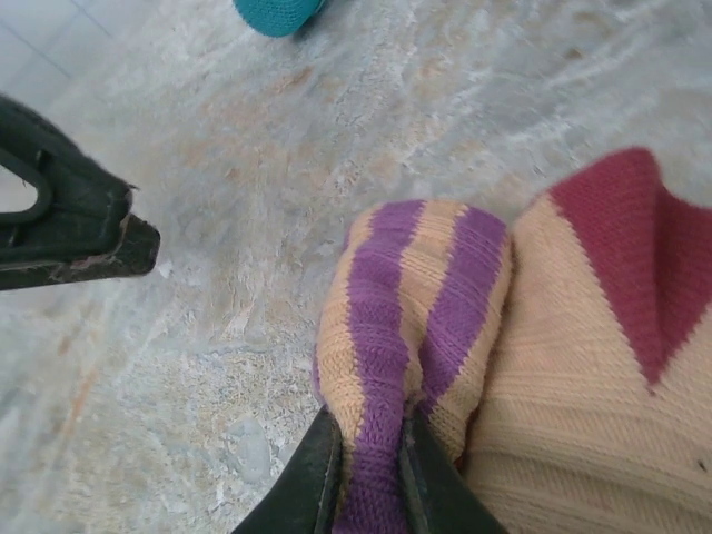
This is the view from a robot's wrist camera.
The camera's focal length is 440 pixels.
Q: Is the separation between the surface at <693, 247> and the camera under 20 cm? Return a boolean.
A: true
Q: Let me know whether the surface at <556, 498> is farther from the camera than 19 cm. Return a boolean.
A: false
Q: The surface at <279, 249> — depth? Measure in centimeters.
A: 17.1 cm
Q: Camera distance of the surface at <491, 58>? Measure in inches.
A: 6.3 in
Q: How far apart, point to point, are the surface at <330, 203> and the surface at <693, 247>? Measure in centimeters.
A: 11.6 cm
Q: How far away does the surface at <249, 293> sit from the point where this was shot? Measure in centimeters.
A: 16.9 cm
